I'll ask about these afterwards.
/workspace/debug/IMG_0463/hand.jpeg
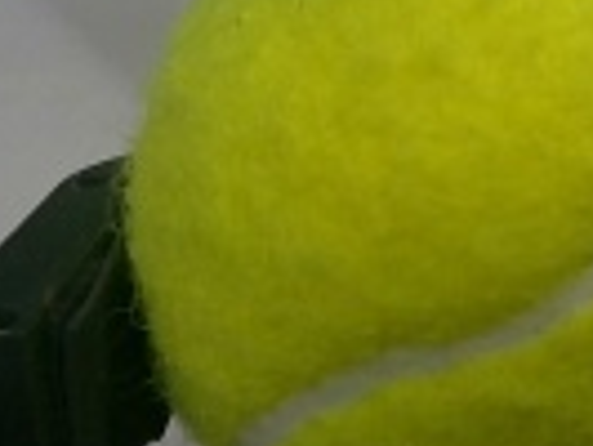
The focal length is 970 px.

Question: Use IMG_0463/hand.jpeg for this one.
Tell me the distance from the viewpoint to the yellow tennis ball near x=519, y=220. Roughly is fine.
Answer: About 5 centimeters from the camera.

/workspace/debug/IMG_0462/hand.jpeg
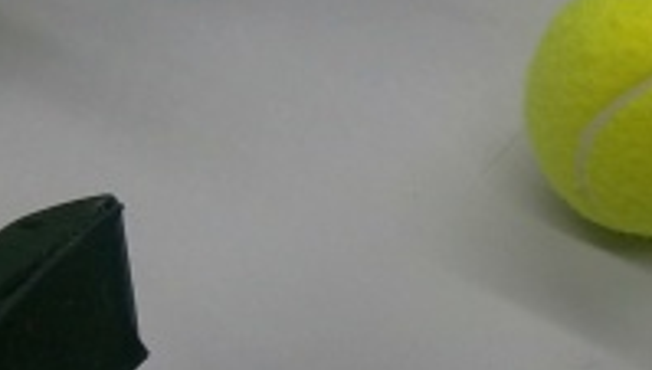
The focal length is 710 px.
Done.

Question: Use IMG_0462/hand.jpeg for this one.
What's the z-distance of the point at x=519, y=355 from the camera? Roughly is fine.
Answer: Roughly 15 centimeters from the viewpoint.

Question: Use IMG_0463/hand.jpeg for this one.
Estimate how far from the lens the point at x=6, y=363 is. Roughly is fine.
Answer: 7 centimeters from the camera.

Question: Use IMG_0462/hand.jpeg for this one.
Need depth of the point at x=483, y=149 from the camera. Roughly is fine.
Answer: It's roughly 21 centimeters from the lens.

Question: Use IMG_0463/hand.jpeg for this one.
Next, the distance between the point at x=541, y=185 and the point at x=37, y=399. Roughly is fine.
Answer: I'd say 4 centimeters.

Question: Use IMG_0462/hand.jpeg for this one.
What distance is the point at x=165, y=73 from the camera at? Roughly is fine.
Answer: Maybe 26 centimeters.

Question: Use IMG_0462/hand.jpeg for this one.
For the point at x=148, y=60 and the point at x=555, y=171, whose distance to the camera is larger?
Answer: Probably the point at x=148, y=60.

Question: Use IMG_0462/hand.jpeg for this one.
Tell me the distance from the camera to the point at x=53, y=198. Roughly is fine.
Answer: Maybe 21 centimeters.

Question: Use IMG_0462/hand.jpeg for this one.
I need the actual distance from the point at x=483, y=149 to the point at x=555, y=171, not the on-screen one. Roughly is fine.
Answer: ~5 centimeters

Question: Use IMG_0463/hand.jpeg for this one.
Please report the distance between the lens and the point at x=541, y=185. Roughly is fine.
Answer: I'd say 5 centimeters.

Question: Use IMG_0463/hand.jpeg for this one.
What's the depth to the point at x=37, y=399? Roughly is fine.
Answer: The camera is 7 centimeters from the point at x=37, y=399.

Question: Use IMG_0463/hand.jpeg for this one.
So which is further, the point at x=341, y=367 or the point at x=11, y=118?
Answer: The point at x=11, y=118 is the more distant one.

